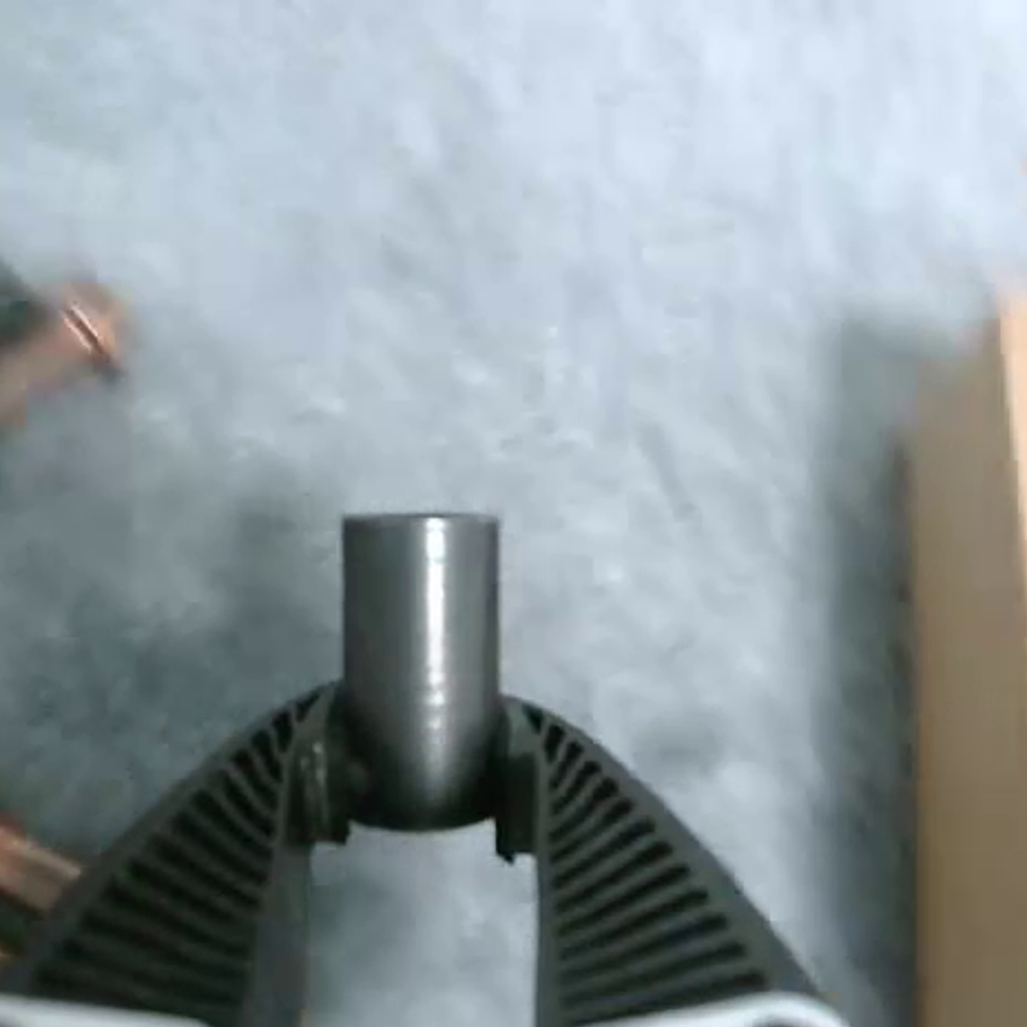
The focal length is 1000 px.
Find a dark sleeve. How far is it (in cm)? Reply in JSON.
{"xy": [419, 654], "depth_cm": 11.0}
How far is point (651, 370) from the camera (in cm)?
21.6
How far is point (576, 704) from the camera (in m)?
0.176
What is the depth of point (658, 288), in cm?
22.8
